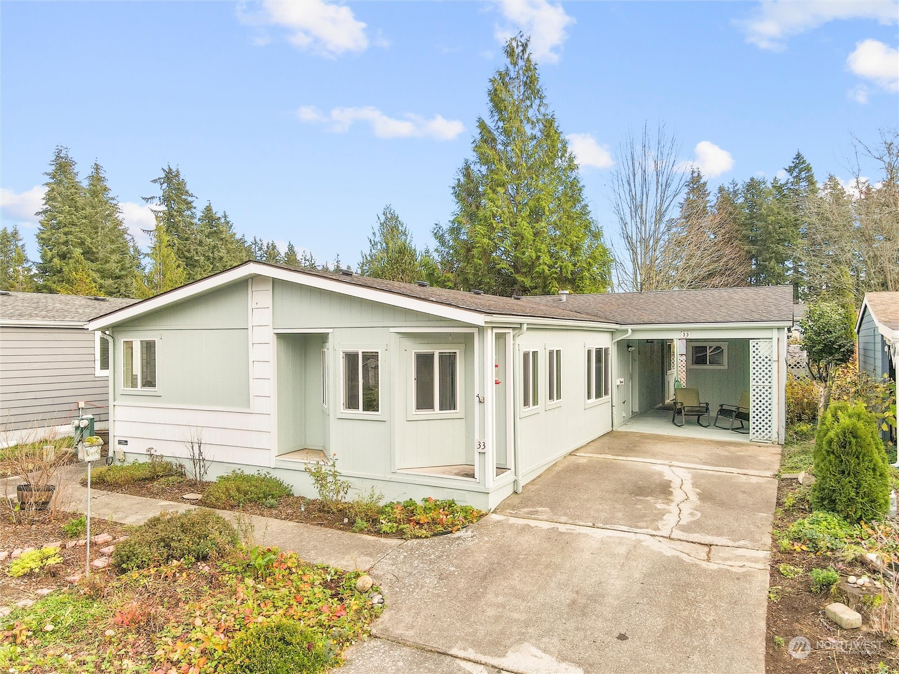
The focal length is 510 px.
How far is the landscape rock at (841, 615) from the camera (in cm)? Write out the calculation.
Edge pixels: (826, 605), (861, 626)
True size ~ 31.2 cm
Size in pixels = sqrt((861 - 826)**2 + (626 - 605)**2) = 41 px
Depth = focal length * true size / size in pixels = 510 * 31.2 / 41 = 388.1 cm
